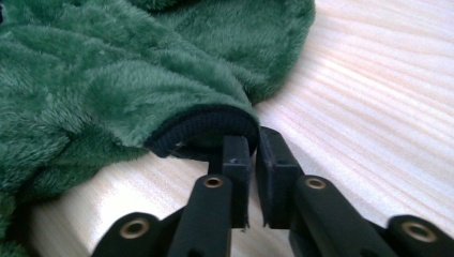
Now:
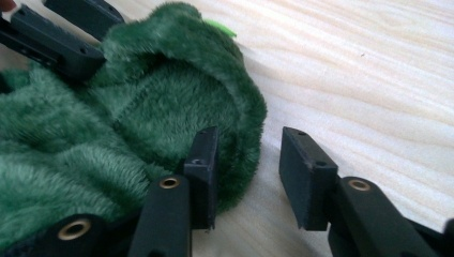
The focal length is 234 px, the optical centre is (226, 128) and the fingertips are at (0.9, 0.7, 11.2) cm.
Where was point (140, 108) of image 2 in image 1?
[191, 26]
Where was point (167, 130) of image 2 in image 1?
[215, 38]
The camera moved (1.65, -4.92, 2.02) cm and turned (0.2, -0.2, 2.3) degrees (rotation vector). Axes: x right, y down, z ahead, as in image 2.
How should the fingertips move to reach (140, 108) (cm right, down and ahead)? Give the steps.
Same point in image 1: (191, 26)
Lens distortion: small
With the camera's turn undone = (191, 26) rotated by (-0.2, 0.2, -2.3) degrees = (188, 28)
Shift in y = 28 − 108 = -80 px
Pixels from centre = 28 − 128 = -100 px
Depth = (focal length × move down − pixels from centre × move ahead) / shift = (234 × (-4.92) − (-100) × 2.02) / (-80) = (-1151.28 − (-202)) / (-80) = -949.28 / (-80) = 11.9 cm
Right of the camera = (x − centre x) × depth / focal length = (140 − 226) × 11.9 / 234 = -4.4 cm
Down from the camera = (y − centre y) × depth / focal length = (108 − 128) × 11.9 / 234 = -1.0 cm
From the fingertips = (right, down, depth) − fingertips = (-4.4, -1.0, 11.9) − (0.9, 0.7, 11.2) = (-5.3, -1.7, 0.7) cm
Would closing now pinch that exact spot? no
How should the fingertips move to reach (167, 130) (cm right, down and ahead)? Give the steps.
Same point in image 1: (215, 38)
Lens distortion: small
With the camera's turn undone = (215, 38) rotated by (-0.2, 0.2, -2.3) degrees = (212, 39)
Shift in y = 39 − 130 = -91 px
Pixels from centre = 39 − 128 = -89 px
Depth = (focal length × move down − pixels from centre × move ahead) / shift = (234 × (-4.92) − (-89) × 2.02) / (-91) = (-1151.28 − (-179.78)) / (-91) = -971.5 / (-91) = 10.7 cm
Right of the camera = (x − centre x) × depth / focal length = (167 − 226) × 10.7 / 234 = -2.7 cm
Down from the camera = (y − centre y) × depth / focal length = (130 − 128) × 10.7 / 234 = 0.1 cm
From the fingertips = (right, down, depth) − fingertips = (-2.7, 0.1, 10.7) − (0.9, 0.7, 11.2) = (-3.6, -0.6, -0.5) cm
Would closing now pinch that exact spot? maybe
